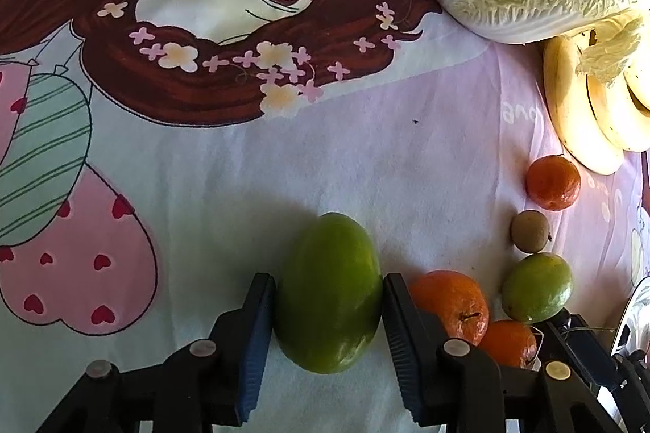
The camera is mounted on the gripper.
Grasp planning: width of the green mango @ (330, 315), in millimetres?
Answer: 35mm.
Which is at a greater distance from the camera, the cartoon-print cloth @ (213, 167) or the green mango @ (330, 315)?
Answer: The cartoon-print cloth.
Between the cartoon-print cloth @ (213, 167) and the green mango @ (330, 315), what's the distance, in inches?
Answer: 2.7in.
